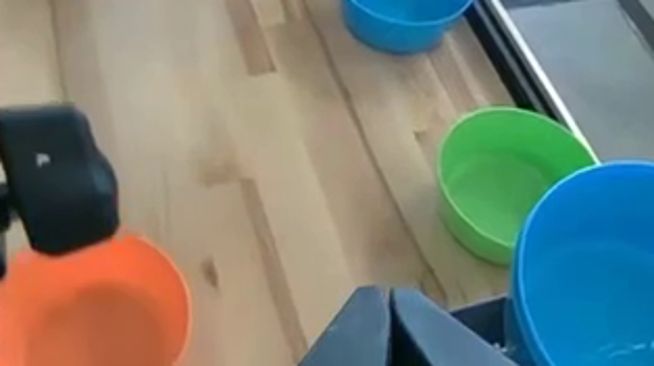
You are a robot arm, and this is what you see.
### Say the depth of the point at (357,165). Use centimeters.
51.4 cm.

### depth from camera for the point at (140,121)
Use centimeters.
51.7 cm.

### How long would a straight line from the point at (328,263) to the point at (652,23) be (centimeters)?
184.4 cm.

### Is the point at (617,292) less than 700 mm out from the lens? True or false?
True.

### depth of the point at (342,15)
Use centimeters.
58.9 cm.

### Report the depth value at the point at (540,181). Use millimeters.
514 mm.

